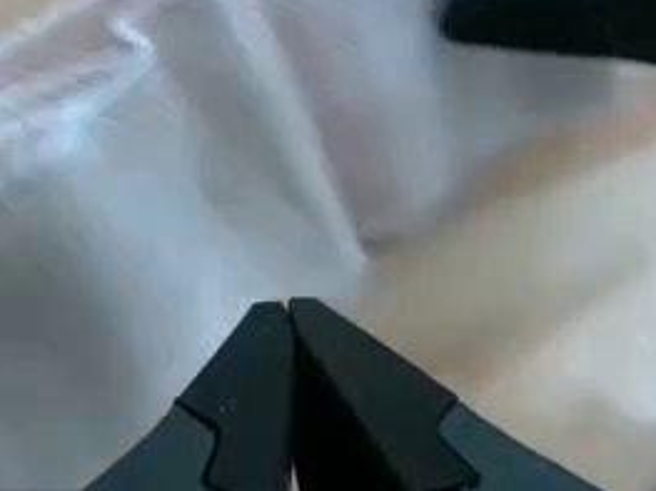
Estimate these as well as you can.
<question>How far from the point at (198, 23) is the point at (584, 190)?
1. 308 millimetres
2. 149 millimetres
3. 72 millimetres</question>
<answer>2</answer>
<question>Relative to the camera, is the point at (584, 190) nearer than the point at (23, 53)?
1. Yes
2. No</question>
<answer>2</answer>
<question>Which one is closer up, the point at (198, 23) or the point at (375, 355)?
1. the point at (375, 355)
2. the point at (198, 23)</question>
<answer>1</answer>
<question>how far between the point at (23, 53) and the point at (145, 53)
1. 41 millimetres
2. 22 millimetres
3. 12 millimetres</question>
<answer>2</answer>
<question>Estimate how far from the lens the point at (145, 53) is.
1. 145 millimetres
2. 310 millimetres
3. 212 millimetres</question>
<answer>1</answer>
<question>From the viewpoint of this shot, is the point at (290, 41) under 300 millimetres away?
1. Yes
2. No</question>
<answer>1</answer>
